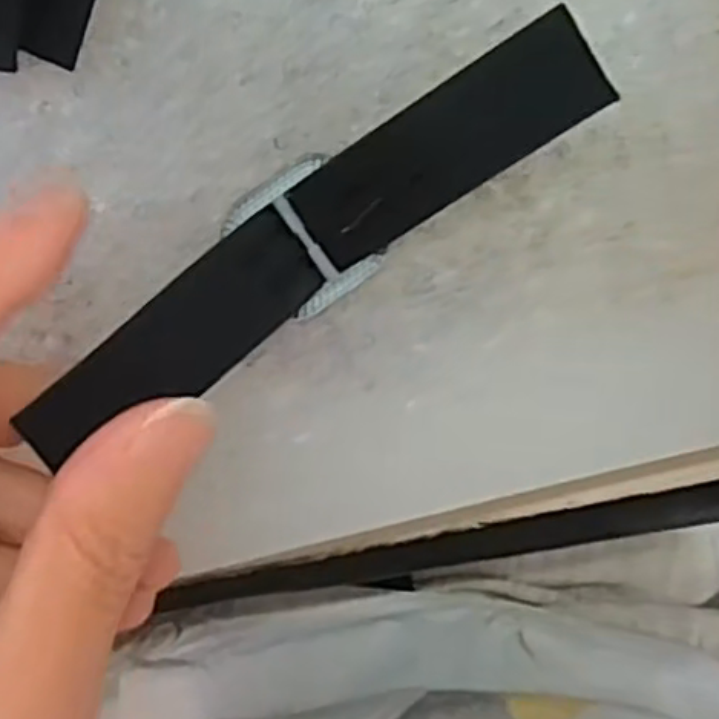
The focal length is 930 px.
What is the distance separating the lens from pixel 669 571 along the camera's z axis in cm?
37.4

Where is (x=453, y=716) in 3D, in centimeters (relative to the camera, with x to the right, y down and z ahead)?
(2.5, 9.6, 27.2)

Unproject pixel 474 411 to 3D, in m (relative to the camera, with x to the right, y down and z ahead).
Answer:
(0.024, 0.010, 0.200)

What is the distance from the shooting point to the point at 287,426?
0.194m

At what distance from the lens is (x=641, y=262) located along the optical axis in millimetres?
198

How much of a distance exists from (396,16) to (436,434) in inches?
3.38

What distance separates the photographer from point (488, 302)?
7.61 inches

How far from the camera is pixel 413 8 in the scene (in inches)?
6.84

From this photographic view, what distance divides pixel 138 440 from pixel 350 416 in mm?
58

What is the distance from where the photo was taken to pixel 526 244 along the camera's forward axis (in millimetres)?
192

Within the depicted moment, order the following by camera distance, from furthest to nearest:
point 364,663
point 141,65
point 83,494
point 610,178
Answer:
1. point 364,663
2. point 610,178
3. point 141,65
4. point 83,494

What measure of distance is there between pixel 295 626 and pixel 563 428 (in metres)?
0.140

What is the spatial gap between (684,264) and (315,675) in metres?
0.174

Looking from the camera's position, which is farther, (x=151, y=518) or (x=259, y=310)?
(x=259, y=310)

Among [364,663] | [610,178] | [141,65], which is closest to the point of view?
[141,65]

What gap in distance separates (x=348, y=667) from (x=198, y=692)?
4.8 cm

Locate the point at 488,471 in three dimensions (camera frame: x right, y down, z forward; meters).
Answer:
(0.027, 0.023, 0.205)

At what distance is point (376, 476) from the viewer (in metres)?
0.200

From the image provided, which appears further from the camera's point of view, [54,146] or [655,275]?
[655,275]

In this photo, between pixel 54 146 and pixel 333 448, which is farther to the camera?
pixel 333 448

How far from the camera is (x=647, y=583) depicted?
0.369 meters

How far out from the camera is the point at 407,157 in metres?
0.175

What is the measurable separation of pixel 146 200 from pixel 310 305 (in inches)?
1.49
